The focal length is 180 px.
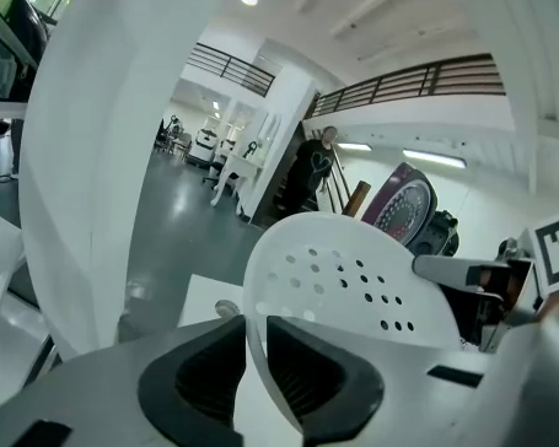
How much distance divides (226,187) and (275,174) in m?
1.554

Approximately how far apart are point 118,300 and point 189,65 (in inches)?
236.77

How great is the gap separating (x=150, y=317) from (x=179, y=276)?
379 millimetres

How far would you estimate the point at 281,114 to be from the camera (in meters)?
2.514

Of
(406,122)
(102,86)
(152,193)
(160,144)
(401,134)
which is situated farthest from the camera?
(160,144)

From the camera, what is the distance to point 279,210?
3062 millimetres

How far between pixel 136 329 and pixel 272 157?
2194 mm

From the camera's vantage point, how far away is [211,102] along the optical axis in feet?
14.764

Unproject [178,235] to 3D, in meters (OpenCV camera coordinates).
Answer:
(-0.888, 0.102, 1.486)

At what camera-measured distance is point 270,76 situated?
4.648 m

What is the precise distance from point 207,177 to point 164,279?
3.020 metres

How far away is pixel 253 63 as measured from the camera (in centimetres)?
443.6

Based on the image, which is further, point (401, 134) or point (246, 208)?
point (401, 134)

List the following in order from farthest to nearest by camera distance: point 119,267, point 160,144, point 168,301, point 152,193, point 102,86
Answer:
point 160,144 > point 152,193 > point 168,301 > point 119,267 > point 102,86

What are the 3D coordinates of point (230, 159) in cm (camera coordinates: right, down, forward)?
(-64.3, -87.4, 235.3)

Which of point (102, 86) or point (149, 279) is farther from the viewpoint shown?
point (149, 279)

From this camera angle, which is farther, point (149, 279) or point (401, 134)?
point (401, 134)

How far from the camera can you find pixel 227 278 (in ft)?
4.412

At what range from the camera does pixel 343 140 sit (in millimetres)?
4569

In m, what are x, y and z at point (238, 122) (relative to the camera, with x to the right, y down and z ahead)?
(-1.098, -2.928, 4.858)

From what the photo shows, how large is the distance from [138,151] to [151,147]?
8.6 centimetres

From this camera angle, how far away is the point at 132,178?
0.373 metres

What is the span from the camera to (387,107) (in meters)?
2.702
